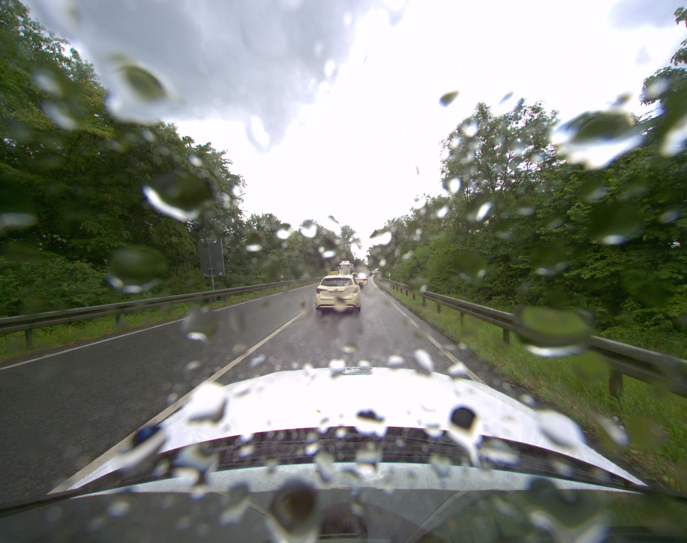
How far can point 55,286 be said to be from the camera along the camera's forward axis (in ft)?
27.6

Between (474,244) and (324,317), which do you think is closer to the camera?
(324,317)

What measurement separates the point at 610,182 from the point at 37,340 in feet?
48.3

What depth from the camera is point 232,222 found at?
776 inches

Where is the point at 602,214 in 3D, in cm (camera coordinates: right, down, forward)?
(668, -143, 675)

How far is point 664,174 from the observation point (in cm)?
534

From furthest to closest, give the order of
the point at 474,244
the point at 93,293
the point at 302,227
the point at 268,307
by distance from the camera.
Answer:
the point at 302,227 > the point at 474,244 > the point at 268,307 > the point at 93,293

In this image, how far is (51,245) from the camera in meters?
10.5

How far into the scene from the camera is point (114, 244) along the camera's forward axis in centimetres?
1089

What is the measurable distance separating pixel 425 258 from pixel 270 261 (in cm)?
1701

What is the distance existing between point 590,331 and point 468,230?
1101 cm

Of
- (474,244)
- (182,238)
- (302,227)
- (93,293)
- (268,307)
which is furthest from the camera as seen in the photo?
(302,227)

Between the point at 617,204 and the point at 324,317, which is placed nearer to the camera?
the point at 617,204

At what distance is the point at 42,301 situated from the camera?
7.47 meters

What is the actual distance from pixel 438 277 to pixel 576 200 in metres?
11.1

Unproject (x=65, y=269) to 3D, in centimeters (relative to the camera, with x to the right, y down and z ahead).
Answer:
(-1001, -2, 911)

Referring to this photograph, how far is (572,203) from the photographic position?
792 cm

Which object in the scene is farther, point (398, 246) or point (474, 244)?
point (398, 246)

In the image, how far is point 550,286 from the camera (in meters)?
7.95

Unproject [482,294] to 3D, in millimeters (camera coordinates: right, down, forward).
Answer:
(6488, 1185, 12415)

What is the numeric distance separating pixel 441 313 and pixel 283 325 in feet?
16.4

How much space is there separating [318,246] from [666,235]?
52.0 meters

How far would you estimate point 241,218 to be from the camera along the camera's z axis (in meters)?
19.6
